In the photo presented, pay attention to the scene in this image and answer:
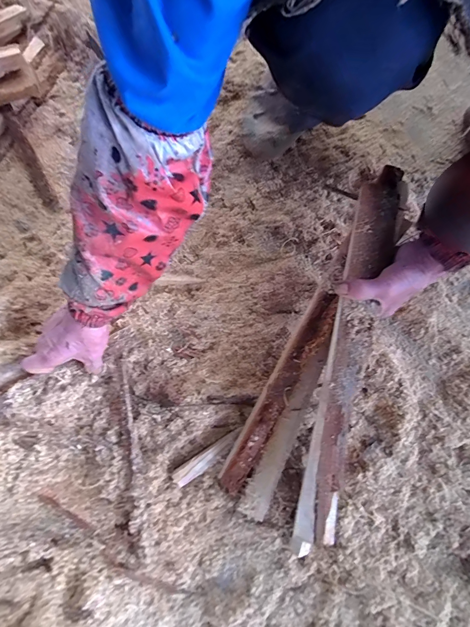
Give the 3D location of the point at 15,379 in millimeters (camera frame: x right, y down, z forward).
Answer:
(-312, 94, 471)

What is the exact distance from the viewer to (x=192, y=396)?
0.469 m

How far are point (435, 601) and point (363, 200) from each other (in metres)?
0.523

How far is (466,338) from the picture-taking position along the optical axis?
50.0 centimetres

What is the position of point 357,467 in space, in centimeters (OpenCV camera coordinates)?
(16.9, 21.3, 45.8)

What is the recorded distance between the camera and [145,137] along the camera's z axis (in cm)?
26.9

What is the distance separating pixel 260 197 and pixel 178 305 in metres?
0.229

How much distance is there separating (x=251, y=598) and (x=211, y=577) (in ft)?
0.187

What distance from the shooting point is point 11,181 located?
557mm

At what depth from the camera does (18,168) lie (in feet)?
1.837

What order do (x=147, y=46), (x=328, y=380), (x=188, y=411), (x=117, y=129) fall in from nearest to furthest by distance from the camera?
(x=147, y=46) → (x=117, y=129) → (x=328, y=380) → (x=188, y=411)

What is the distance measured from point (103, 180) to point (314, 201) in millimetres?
371

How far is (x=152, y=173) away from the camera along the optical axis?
0.277 meters

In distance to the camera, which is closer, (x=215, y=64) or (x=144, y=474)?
(x=215, y=64)

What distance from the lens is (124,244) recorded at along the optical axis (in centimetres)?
33.0

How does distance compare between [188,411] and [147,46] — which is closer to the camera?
[147,46]

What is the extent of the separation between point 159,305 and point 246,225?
19.4cm

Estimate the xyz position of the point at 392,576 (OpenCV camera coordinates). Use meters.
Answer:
(0.206, 0.345, 0.435)

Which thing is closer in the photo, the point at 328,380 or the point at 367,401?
the point at 328,380

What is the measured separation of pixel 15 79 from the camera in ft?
1.736

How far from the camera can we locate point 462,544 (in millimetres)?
439

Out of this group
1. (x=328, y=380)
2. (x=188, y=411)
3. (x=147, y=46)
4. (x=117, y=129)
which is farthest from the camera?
(x=188, y=411)

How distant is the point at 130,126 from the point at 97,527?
459 mm
